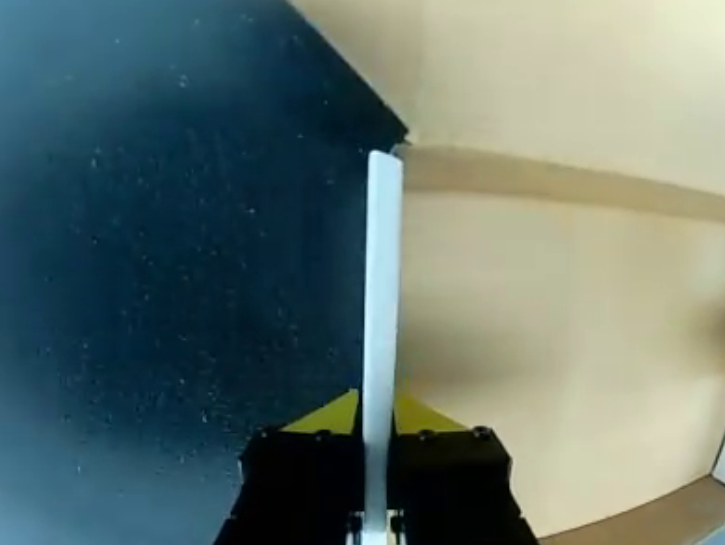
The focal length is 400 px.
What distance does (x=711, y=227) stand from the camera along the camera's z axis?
0.113m

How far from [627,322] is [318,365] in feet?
0.349

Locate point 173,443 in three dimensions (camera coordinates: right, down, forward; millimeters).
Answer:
(-62, 56, 109)

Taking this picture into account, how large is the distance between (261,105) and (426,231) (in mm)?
59

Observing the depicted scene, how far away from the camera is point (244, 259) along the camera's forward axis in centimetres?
10.4

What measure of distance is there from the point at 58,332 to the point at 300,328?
0.284ft

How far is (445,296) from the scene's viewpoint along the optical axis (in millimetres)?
111

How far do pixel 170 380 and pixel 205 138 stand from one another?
72 millimetres

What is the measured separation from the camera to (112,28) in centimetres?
9.5

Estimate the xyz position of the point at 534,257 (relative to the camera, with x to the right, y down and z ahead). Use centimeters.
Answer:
(5.2, -0.4, 11.1)

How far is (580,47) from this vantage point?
0.342 ft

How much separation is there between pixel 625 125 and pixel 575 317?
0.230 ft

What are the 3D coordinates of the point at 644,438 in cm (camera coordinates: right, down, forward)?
(11.6, 7.1, 12.1)

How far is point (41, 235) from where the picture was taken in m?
0.100

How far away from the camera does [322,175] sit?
10.3cm

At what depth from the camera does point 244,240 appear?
10.3 cm

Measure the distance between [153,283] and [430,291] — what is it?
8.1 cm

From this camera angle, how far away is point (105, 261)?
10.1 centimetres
